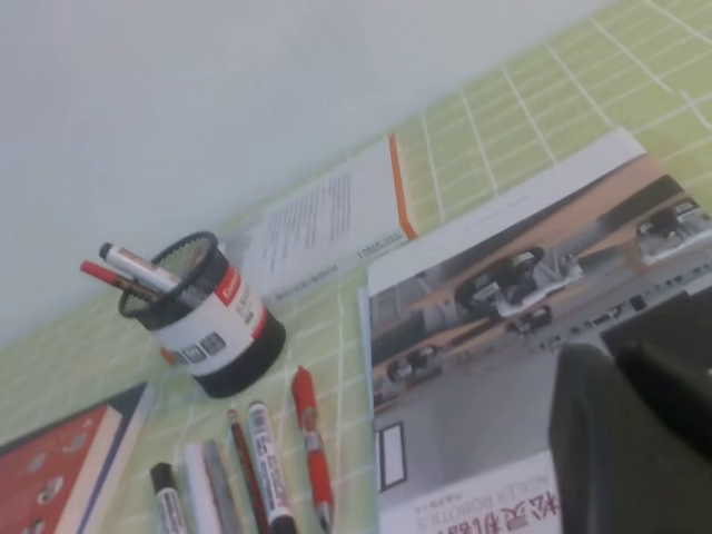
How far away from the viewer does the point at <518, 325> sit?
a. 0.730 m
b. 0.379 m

b

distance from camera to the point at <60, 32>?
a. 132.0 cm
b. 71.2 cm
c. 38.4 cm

b

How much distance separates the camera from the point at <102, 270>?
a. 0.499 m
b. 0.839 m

a

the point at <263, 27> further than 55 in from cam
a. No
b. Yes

a

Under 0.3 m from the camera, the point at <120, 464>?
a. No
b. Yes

a

